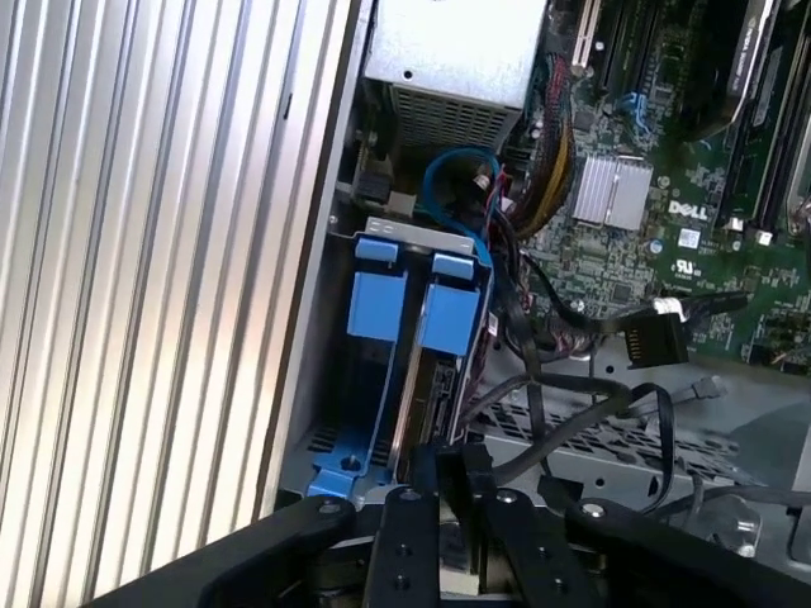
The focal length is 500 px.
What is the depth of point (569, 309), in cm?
33.4
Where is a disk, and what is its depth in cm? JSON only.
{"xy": [450, 310], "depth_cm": 20.3}
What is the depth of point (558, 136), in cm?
24.9
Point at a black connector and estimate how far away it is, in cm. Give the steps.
Position in the image: (646, 335)
Edge pixels: (626, 343), (686, 338)
Span in pixels = √((686 − 626)² + (343 − 338)²) = 60 px
Actual span ≈ 1.6 cm
Depth = focal length × actual span ÷ span in pixels = 500 × 1.6 ÷ 60 = 13.3 cm
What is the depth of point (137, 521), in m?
0.379
